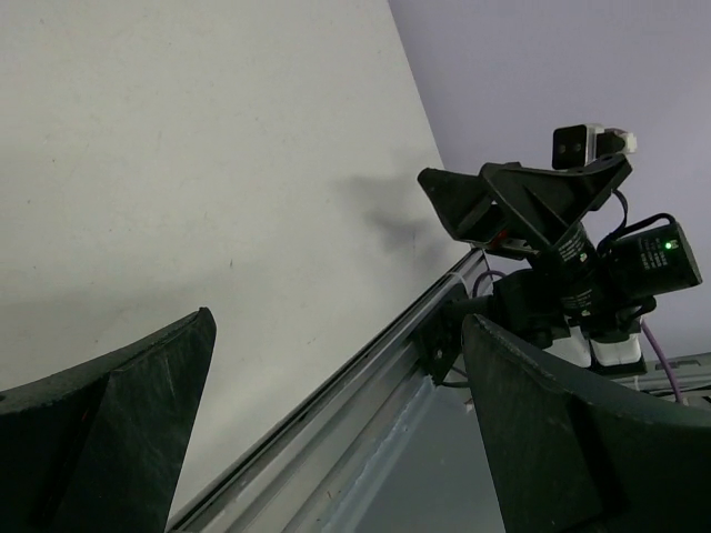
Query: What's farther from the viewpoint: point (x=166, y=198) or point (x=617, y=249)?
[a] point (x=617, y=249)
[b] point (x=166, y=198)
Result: [a] point (x=617, y=249)
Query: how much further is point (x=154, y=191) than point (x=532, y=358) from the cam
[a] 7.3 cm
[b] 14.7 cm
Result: [b] 14.7 cm
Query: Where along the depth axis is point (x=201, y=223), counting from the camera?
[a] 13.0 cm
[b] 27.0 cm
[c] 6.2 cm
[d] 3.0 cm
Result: [b] 27.0 cm
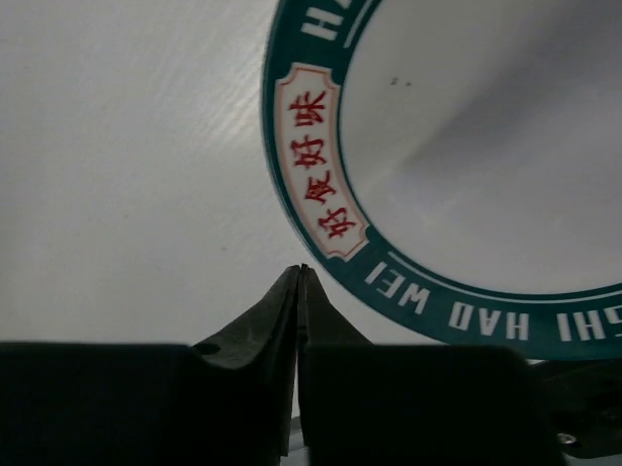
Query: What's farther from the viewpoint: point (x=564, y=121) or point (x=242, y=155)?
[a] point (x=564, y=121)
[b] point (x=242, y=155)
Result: [b] point (x=242, y=155)
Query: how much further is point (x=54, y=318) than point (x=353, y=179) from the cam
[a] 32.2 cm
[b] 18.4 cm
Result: [b] 18.4 cm
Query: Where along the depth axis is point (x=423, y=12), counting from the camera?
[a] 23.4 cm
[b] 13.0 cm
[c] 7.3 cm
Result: [b] 13.0 cm
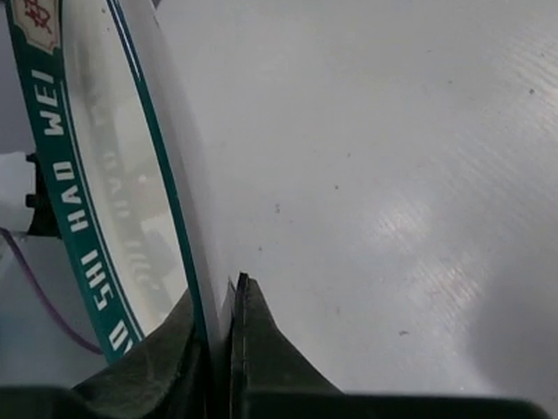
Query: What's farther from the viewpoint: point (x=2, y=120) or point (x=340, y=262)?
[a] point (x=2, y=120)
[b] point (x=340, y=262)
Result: [a] point (x=2, y=120)
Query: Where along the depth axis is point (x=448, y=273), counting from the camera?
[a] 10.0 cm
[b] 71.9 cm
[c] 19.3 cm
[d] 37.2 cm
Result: [d] 37.2 cm
